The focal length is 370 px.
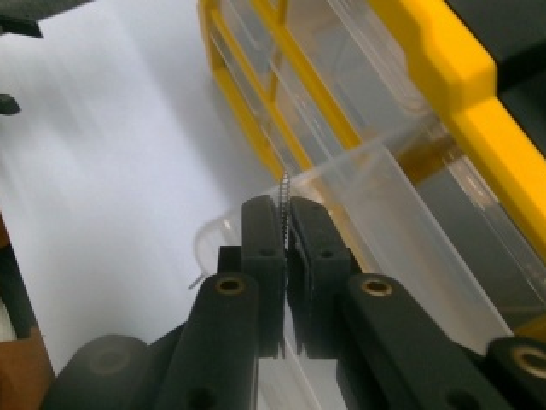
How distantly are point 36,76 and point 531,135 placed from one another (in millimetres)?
539

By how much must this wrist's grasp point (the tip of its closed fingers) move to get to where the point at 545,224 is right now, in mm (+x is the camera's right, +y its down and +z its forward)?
(83, 0, 7)

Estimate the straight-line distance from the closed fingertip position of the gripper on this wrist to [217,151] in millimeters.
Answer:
353

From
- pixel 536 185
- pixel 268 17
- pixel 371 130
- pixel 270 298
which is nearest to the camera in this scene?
pixel 270 298

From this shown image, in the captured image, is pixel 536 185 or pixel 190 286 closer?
pixel 536 185

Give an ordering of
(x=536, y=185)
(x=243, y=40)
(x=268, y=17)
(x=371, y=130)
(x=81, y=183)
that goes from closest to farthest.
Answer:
1. (x=536, y=185)
2. (x=371, y=130)
3. (x=268, y=17)
4. (x=243, y=40)
5. (x=81, y=183)

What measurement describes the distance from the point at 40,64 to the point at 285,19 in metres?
0.397

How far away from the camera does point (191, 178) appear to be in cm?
44.0

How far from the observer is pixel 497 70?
0.409ft

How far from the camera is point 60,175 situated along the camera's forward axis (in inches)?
16.87

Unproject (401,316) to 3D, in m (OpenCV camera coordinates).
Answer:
(0.021, 0.019, 0.063)

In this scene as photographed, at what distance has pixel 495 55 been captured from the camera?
0.124 meters

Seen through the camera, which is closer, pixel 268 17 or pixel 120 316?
pixel 268 17

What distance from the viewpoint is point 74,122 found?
0.449 meters

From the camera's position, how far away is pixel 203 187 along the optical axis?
1.438 ft

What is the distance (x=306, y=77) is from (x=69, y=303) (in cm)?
34.4

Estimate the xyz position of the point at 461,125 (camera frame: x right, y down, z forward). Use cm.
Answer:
(6.3, -2.7, 12.8)

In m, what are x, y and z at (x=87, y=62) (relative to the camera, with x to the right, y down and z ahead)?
(-0.246, -0.189, 0.473)

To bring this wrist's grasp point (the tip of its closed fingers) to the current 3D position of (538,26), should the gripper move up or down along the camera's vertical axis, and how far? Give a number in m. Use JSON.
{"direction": "up", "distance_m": 0.065}

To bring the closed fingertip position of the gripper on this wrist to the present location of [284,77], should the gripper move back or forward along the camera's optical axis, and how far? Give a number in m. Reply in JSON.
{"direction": "forward", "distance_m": 0.148}

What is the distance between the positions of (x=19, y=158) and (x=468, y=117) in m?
0.482

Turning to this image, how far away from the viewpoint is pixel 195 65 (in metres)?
0.482

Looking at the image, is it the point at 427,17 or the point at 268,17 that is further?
the point at 268,17

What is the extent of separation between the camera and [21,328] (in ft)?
1.510

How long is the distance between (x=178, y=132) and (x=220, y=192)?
0.096 meters

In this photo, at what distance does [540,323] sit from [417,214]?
0.125m

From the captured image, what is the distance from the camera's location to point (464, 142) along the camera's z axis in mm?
130
